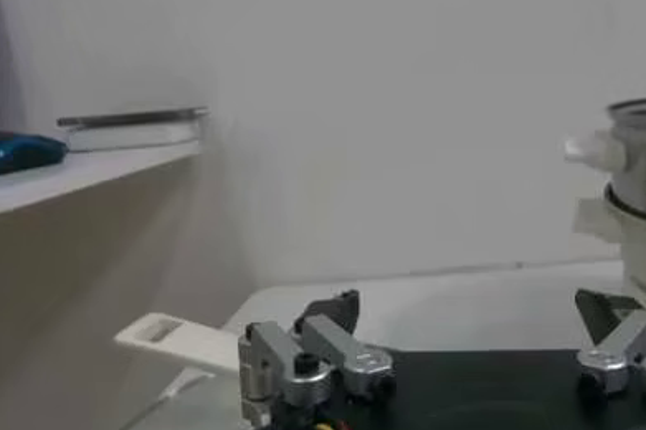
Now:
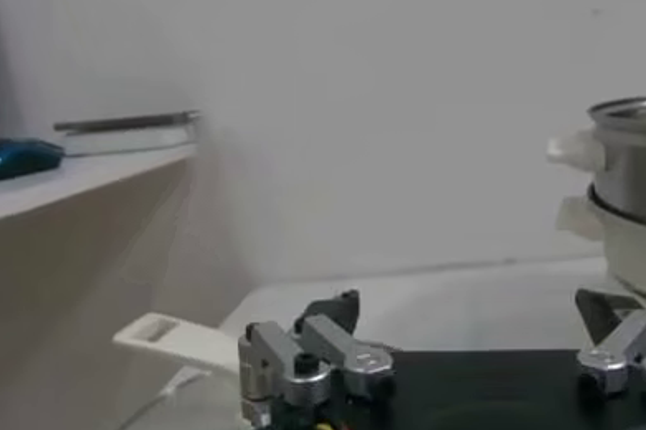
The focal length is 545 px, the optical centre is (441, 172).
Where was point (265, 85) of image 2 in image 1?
[272, 82]
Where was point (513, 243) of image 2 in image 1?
[522, 246]
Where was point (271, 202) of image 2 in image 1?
[277, 201]
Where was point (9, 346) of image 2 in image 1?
[9, 345]
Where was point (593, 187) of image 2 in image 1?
[611, 188]
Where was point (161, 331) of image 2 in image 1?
[163, 332]
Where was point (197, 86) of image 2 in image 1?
[203, 83]
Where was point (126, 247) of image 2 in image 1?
[129, 245]
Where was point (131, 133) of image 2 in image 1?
[136, 129]
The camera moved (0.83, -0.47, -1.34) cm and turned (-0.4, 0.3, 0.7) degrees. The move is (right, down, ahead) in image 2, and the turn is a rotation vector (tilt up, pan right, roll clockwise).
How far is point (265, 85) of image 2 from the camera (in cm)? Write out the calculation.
Same point in image 1: (272, 82)
Lens distortion: small
Without the rotation = (272, 82) rotated by (0.4, -0.3, -0.7) degrees = (268, 80)
Parallax in y = 80 - 85 = -5 px, too small to triangulate
Estimated depth ~ 70.7 cm
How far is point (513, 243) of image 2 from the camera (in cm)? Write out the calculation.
Same point in image 1: (522, 246)
Lens distortion: small
Without the rotation = (522, 246) rotated by (0.4, -0.3, -0.7) degrees = (520, 241)
Parallax in x = 520 - 513 = 7 px, too small to triangulate
Estimated depth ~ 74.6 cm
